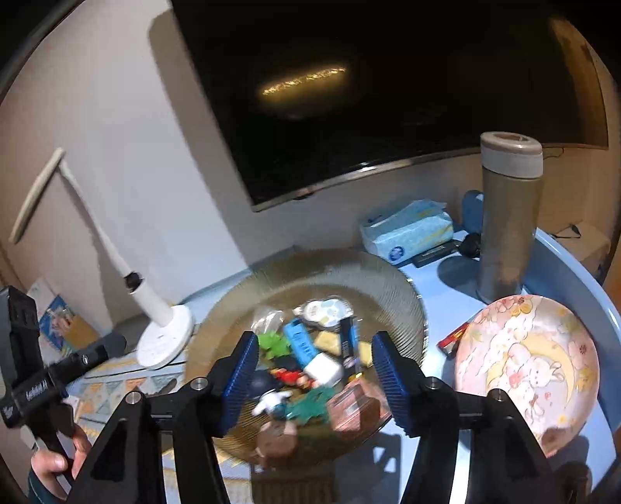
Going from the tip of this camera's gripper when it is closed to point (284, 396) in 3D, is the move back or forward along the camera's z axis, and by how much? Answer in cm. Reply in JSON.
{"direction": "forward", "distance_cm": 10.0}

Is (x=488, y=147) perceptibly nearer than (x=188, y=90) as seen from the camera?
Yes

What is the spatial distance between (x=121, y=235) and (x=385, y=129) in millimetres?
502

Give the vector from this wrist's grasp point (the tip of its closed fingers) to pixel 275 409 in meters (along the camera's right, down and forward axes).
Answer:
(-0.039, 0.100, 0.085)

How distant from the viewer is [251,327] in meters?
0.321

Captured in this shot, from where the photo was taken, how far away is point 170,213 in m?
0.362

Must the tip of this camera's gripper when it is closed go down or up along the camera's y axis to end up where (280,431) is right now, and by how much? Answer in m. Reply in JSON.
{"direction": "down", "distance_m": 0.109}

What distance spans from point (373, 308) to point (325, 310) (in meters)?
0.062

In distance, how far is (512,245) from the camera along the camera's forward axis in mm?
184

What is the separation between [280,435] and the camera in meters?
0.182

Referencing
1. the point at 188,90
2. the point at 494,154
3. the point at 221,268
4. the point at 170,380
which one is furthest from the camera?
the point at 221,268

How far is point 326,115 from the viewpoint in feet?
0.703

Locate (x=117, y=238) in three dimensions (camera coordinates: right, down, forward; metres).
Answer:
(-0.405, -0.077, 0.371)

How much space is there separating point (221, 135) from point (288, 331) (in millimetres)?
253

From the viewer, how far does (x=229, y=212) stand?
37.8cm

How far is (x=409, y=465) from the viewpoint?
0.151 metres

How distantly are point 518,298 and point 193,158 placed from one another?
1.603 feet

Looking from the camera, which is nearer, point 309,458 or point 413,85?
point 309,458

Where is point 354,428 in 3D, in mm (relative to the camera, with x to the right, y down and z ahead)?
(31, 114, 150)

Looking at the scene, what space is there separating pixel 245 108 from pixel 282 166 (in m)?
0.081

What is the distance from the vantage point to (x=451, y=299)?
27.7 centimetres

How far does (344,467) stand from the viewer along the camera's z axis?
0.170m

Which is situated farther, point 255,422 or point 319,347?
point 319,347

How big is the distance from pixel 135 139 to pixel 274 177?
28.0 centimetres

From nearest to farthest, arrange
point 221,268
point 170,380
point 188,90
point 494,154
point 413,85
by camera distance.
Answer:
point 494,154 → point 413,85 → point 188,90 → point 170,380 → point 221,268

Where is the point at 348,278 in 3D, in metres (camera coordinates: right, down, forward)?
(0.046, 0.005, 0.312)

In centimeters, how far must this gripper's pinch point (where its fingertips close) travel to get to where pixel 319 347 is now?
15.6
